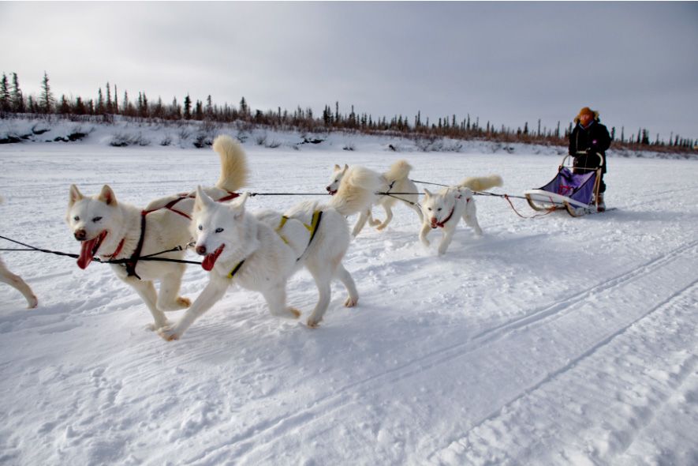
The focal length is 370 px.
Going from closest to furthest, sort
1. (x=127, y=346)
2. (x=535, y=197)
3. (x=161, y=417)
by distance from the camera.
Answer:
(x=161, y=417) → (x=127, y=346) → (x=535, y=197)

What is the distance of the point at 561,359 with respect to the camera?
7.45ft

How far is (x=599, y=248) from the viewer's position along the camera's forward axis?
14.9 feet

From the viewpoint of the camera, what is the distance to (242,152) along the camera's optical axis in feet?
11.8

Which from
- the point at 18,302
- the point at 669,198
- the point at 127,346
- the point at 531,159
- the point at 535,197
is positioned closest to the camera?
the point at 127,346

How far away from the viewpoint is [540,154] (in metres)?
29.8

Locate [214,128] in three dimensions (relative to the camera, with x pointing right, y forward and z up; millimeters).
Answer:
(-7827, 21609, 6065)

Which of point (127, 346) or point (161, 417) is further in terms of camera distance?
point (127, 346)

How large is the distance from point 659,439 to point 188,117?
34.0 metres

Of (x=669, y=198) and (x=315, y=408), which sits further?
(x=669, y=198)

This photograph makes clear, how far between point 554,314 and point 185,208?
3.01 m

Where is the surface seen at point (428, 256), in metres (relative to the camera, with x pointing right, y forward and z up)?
(0.92, 4.32, -0.27)

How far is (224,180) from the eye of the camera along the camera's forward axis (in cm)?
357

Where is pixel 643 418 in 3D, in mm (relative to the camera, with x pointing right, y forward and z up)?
(1414, 1785, -887)

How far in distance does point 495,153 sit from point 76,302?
1115 inches

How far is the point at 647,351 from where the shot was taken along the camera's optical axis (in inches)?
92.0

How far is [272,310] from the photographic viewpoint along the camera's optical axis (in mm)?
2555

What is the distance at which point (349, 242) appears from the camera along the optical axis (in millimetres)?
2977

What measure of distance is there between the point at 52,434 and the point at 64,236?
364 centimetres

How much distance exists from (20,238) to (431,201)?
4856mm

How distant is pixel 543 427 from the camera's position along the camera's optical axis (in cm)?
174

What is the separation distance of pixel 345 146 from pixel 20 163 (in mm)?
16518

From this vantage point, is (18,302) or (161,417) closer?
(161,417)
